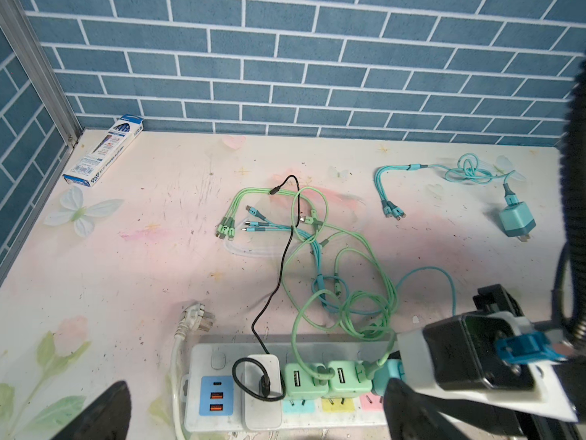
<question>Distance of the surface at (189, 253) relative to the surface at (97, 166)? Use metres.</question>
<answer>0.242 m</answer>
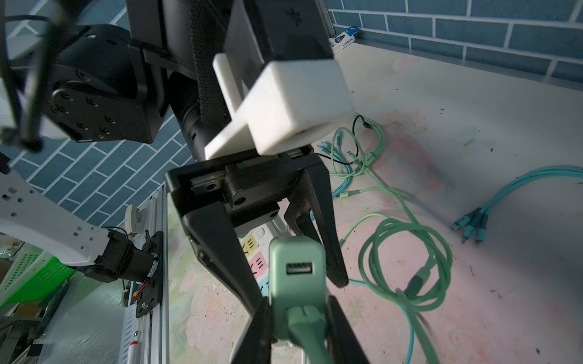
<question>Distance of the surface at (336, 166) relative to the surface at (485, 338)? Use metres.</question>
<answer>0.277 m</answer>
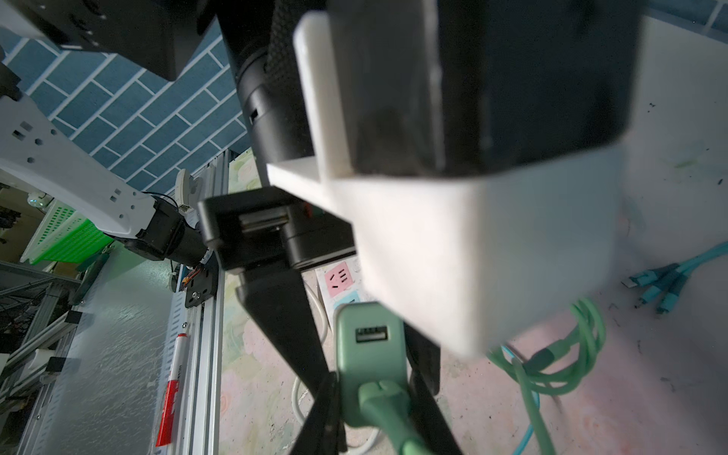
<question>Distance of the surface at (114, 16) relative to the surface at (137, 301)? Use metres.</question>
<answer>0.691 m</answer>
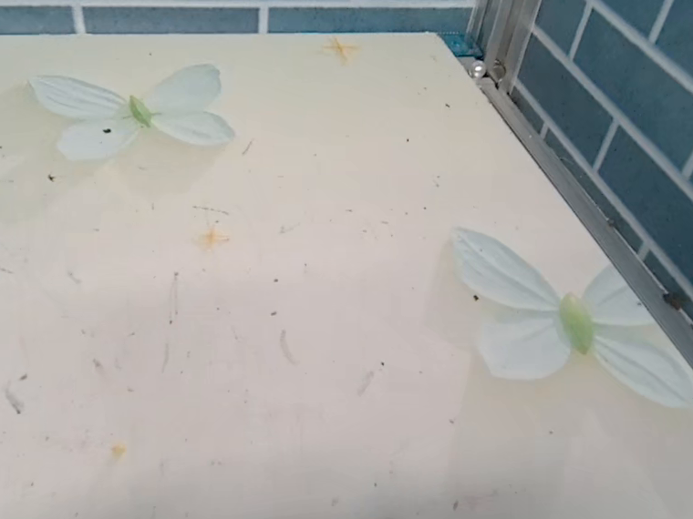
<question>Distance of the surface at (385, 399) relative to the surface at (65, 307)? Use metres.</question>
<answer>0.128 m</answer>
